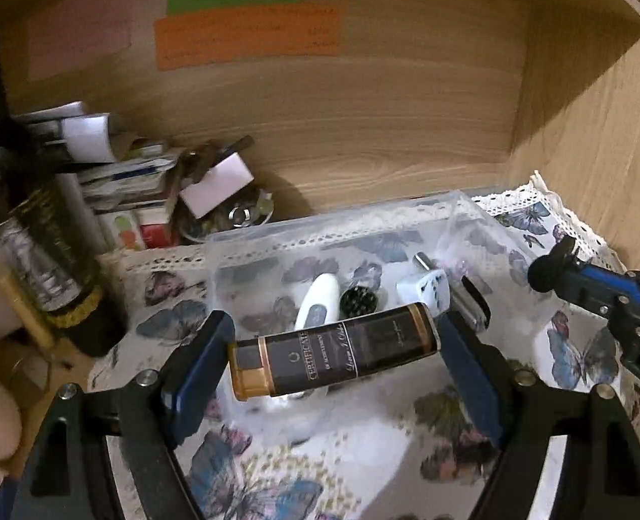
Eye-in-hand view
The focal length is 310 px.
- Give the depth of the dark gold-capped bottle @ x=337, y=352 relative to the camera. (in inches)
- Approximately 4.2 in.
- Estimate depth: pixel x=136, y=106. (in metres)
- Approximately 0.270 m.
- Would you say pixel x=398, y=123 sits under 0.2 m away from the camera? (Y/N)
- N.
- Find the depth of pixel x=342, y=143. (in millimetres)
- Approximately 373 mm.
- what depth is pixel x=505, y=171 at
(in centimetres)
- Approximately 46.0 cm.
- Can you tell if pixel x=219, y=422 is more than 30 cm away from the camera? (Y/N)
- N.
